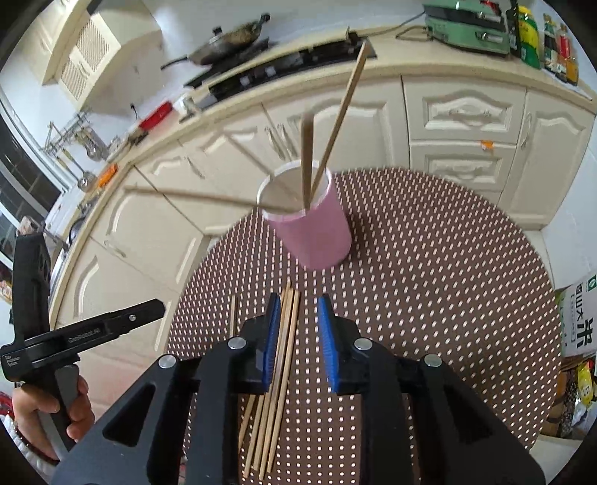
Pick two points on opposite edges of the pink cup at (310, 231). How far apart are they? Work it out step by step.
True size ≈ 13.1 cm
Endpoints: (285, 164), (324, 268)
Apparent size = √((324 − 285)² + (268 − 164)²) = 111 px
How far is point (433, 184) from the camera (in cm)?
28.7
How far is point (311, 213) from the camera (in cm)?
20.2
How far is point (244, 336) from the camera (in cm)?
8.7
